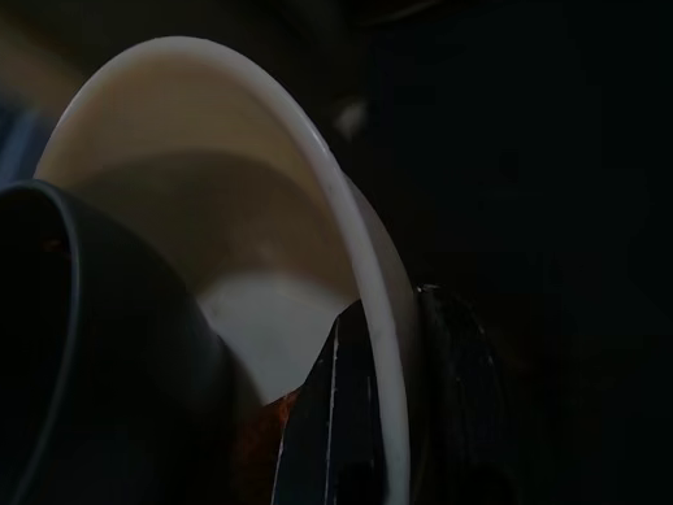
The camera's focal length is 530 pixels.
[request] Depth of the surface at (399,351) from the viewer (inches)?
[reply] 2.9 inches.
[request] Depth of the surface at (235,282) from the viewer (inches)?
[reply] 5.8 inches.
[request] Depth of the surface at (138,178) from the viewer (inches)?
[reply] 5.5 inches.
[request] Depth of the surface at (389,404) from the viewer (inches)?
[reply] 2.8 inches.
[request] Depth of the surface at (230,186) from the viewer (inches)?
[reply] 5.4 inches.
